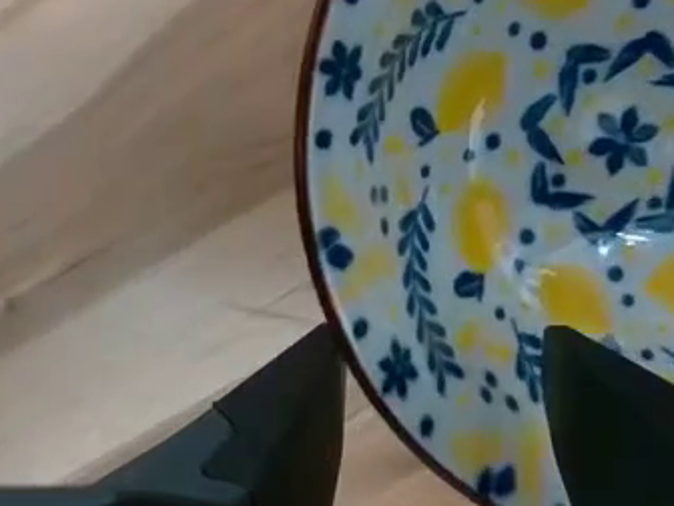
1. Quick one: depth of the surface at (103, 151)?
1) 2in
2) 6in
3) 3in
2)
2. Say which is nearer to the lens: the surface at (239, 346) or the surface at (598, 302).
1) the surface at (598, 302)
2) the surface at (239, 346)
1)
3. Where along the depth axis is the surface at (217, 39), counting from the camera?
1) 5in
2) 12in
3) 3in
1)
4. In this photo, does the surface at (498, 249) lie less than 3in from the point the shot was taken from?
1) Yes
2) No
2)
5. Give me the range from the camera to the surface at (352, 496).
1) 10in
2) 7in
2)
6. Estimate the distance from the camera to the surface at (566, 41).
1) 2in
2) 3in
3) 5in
3)
